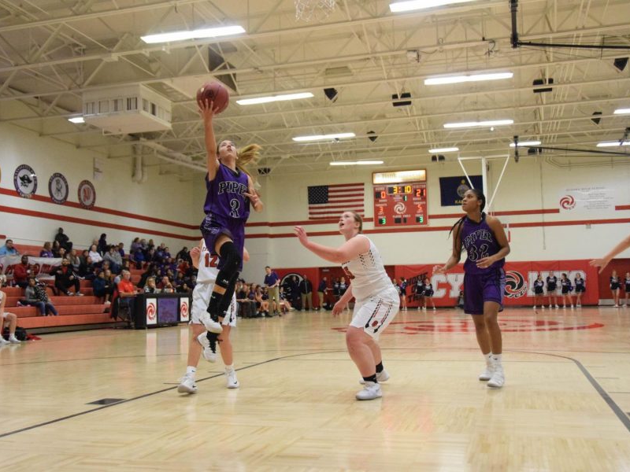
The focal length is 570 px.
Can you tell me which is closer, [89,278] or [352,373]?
[352,373]

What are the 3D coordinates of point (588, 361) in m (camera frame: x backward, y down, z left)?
(-6.35, 1.41, -3.08)

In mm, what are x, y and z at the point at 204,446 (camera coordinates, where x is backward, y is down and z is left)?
(-3038, 1117, 586)

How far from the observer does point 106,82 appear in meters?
18.2

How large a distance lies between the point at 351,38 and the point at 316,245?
502 inches

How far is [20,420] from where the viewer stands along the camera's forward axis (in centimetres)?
380

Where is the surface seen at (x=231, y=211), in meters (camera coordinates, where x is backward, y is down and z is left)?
(-4.50, -0.20, 0.66)

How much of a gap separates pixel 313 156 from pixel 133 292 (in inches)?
568

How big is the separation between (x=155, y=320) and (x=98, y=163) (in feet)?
33.8

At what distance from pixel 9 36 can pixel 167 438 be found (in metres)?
16.2

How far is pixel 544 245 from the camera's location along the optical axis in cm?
2664

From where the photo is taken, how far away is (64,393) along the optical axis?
489 cm

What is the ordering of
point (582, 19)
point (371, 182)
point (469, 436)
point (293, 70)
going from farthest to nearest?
point (371, 182) > point (293, 70) > point (582, 19) > point (469, 436)

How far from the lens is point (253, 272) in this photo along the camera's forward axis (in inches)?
1169

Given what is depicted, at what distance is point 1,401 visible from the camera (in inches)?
180

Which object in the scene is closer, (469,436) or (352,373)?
(469,436)

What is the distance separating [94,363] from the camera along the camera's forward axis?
7.41 m

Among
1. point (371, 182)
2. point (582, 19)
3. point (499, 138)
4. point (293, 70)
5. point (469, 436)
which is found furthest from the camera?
point (371, 182)

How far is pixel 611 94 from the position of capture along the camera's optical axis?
68.4ft

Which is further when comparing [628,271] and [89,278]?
[628,271]

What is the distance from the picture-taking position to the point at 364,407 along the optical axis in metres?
4.04

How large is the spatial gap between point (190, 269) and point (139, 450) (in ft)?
76.0

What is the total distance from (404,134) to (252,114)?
6552mm
